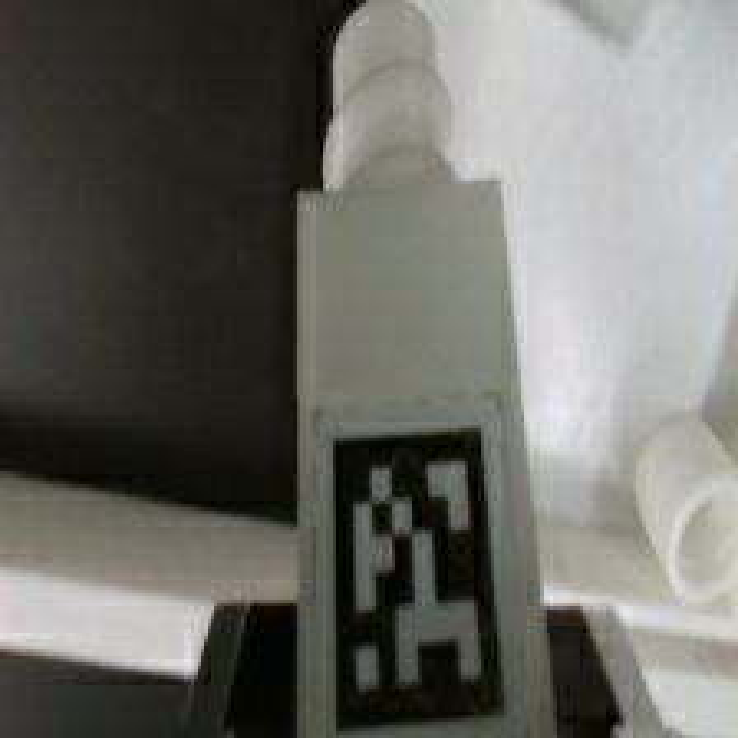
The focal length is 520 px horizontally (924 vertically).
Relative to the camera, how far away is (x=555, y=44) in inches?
6.56

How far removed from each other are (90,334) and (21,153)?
0.127 ft

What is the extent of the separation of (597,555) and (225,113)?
6.58 inches

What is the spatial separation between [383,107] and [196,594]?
0.141 m

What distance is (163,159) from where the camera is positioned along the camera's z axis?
171 mm

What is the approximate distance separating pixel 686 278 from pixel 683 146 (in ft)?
0.093

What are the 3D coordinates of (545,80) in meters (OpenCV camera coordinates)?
(0.055, -0.052, 0.169)

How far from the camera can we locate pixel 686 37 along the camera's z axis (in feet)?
0.552

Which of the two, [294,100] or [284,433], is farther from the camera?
[284,433]

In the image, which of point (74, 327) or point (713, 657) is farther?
point (713, 657)

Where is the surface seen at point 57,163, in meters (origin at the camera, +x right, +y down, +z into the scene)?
(-0.102, -0.036, 0.168)

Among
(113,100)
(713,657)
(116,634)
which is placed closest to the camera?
(113,100)

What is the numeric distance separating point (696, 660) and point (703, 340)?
0.076 metres

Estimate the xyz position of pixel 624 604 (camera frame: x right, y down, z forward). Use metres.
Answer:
(0.093, 0.051, 0.194)

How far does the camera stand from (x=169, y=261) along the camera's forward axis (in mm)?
180

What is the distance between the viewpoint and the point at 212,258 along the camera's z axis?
7.11 inches

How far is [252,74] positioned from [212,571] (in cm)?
10.0

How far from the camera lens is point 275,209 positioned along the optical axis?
178 millimetres

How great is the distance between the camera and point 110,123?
167 mm

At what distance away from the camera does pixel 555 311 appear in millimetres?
191

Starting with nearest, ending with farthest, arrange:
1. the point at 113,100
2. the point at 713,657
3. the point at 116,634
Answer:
1. the point at 113,100
2. the point at 116,634
3. the point at 713,657

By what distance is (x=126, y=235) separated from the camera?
0.176 m

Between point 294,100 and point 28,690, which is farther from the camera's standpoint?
point 28,690
